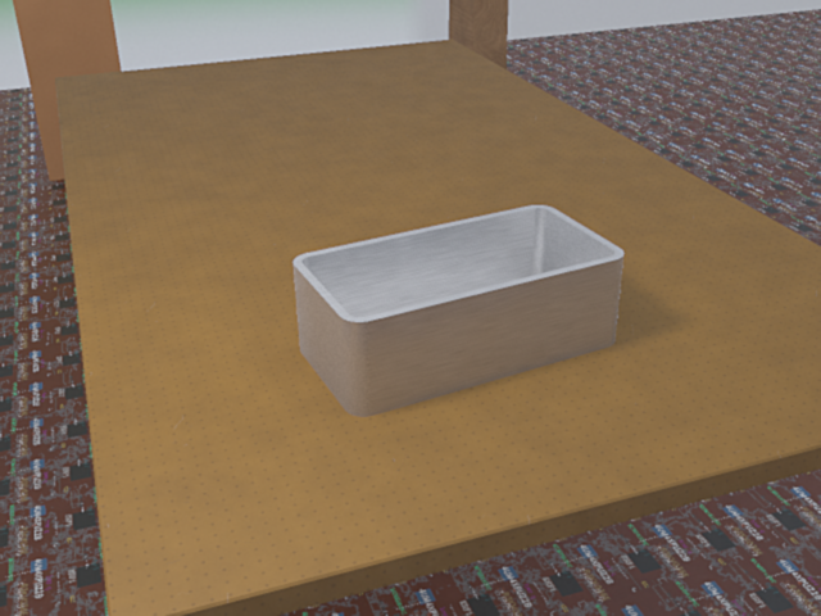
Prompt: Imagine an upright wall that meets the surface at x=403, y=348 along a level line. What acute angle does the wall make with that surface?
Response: Around 0°

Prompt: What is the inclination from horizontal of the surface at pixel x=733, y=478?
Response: Around 89°

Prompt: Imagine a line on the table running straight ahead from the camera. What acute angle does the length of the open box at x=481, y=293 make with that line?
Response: Around 64°

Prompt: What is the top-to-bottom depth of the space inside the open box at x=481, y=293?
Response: Around 9.6 centimetres

